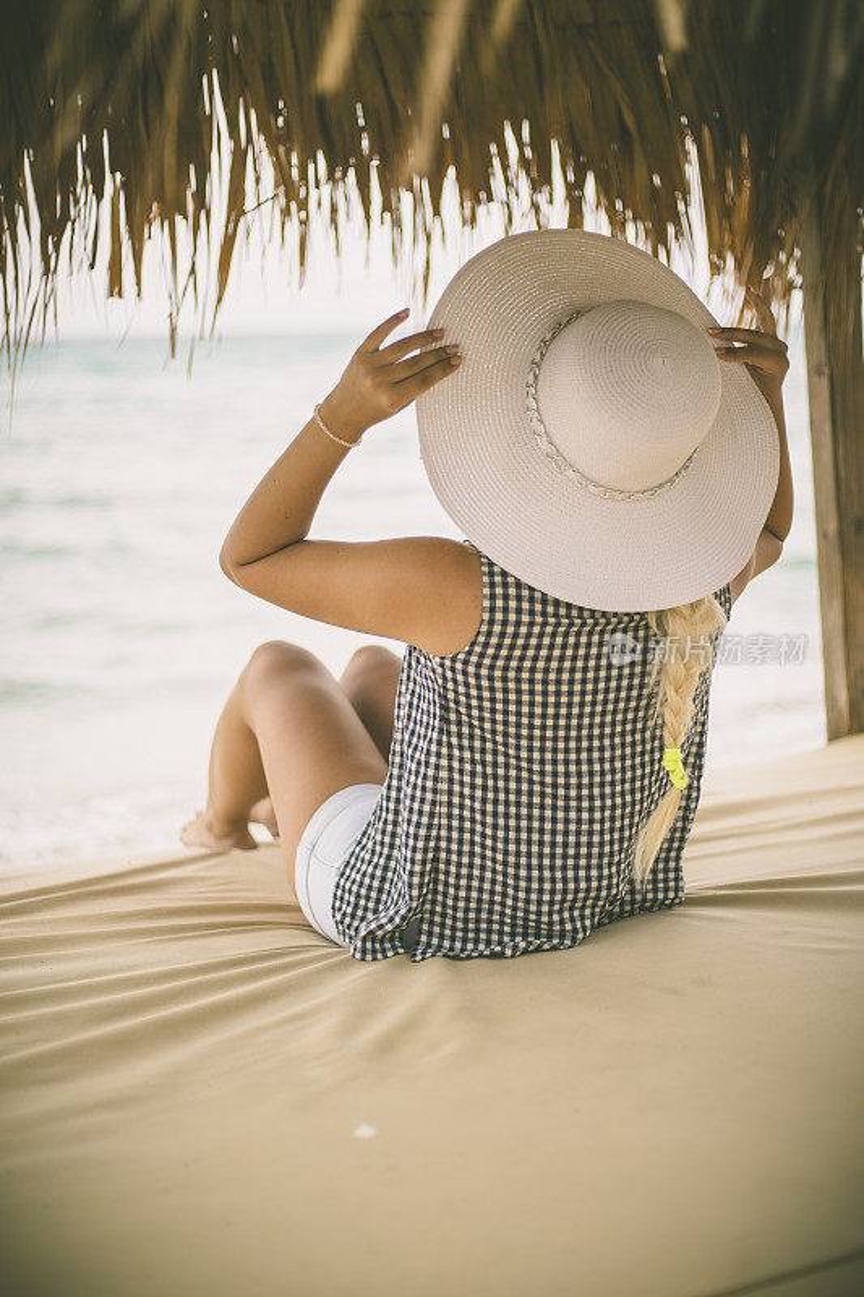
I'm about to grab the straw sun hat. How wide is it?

0.43 meters

